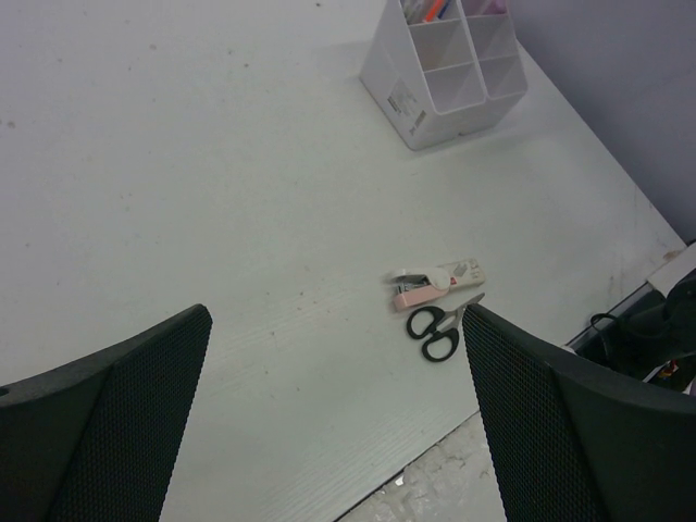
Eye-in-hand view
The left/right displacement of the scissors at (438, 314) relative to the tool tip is 10.0 centimetres right.
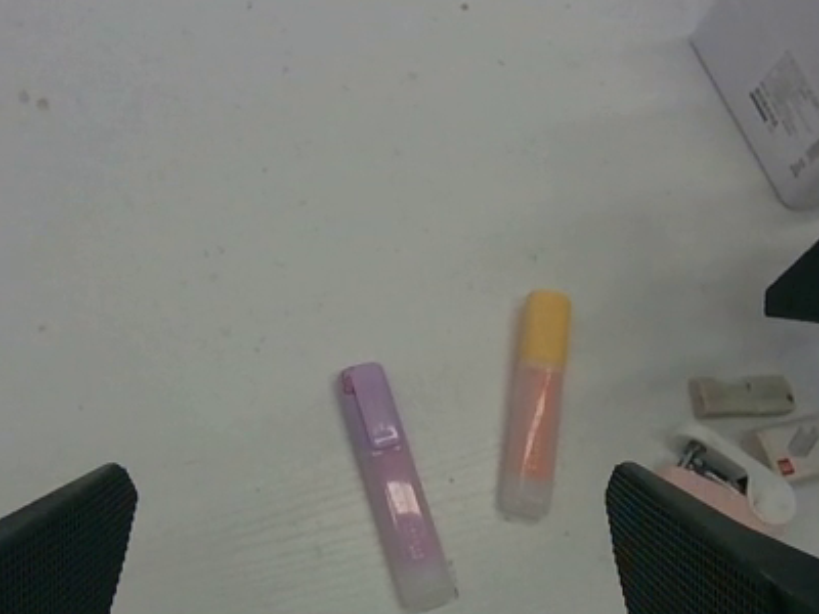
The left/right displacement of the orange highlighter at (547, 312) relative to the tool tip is 8.3 centimetres right.
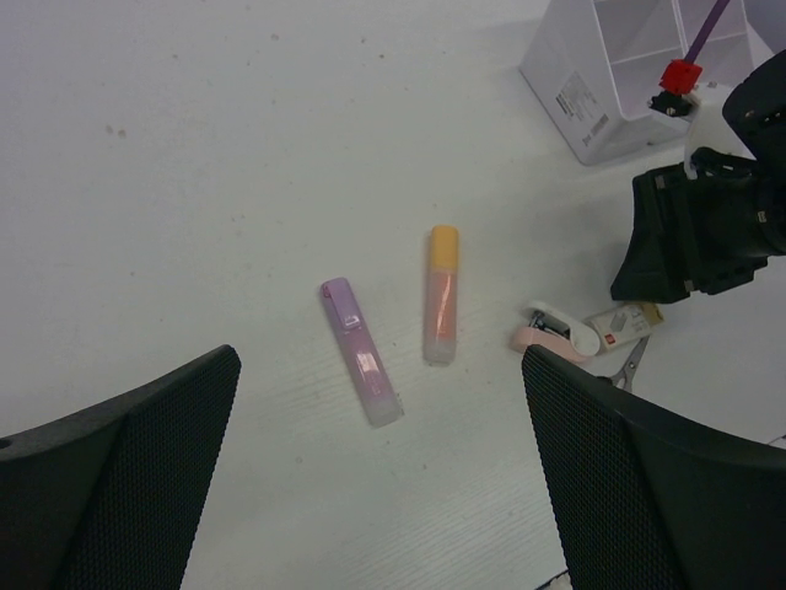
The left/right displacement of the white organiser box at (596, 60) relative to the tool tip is 18.7 centimetres right.
